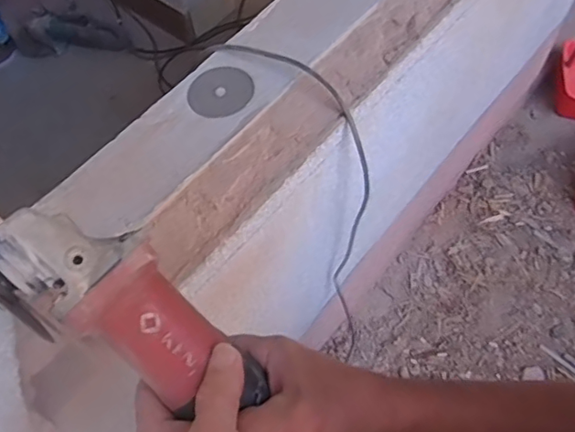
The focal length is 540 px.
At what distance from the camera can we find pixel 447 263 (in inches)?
65.79

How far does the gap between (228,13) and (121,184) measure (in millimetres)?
1761

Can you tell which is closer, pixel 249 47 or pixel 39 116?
pixel 249 47

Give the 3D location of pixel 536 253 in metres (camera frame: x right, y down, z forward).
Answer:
(0.756, 0.115, 1.659)

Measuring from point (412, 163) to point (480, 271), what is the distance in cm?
64.1

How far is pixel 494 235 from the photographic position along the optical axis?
1702 mm

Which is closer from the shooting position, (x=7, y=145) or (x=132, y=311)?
(x=132, y=311)

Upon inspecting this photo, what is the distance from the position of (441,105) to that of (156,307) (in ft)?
2.85

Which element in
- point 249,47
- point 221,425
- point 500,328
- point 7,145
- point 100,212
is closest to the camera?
point 221,425

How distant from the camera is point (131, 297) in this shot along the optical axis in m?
0.34

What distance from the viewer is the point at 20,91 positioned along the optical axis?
207.5cm

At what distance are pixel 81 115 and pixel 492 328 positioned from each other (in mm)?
1623

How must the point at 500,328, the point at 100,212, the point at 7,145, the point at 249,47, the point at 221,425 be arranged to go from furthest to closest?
1. the point at 7,145
2. the point at 500,328
3. the point at 249,47
4. the point at 100,212
5. the point at 221,425

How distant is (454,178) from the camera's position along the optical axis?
180.3 cm

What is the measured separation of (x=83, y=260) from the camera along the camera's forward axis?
0.32 m

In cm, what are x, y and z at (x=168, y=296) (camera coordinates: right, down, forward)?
(-7.8, 5.3, 35.9)

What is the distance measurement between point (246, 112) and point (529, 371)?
120.8cm

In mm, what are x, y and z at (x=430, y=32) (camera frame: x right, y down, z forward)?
(210, -269, 801)

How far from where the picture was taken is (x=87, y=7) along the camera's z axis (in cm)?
226.7

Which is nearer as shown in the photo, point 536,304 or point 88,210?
point 88,210

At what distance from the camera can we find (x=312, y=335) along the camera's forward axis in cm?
155.0

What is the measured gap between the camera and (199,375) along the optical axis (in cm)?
34.8

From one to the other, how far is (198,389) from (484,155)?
5.610 ft
